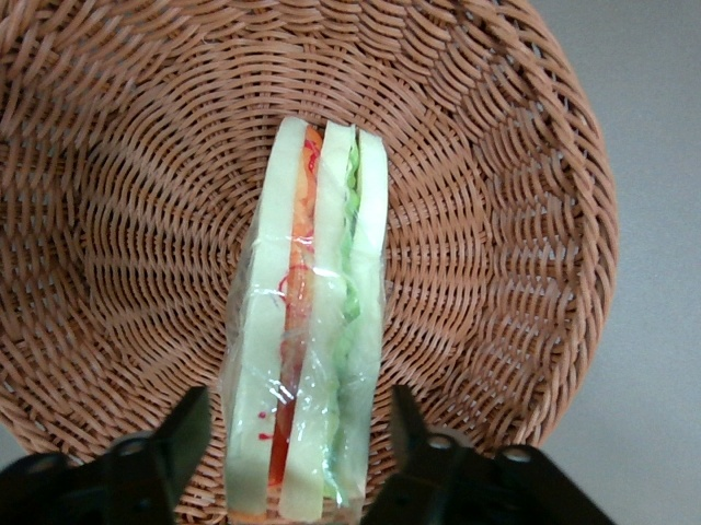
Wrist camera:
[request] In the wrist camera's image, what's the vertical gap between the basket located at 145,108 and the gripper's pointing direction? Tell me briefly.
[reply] Looks like 121 mm up.
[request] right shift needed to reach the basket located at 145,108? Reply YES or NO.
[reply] NO
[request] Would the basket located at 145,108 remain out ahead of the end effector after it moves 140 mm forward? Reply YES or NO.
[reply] NO
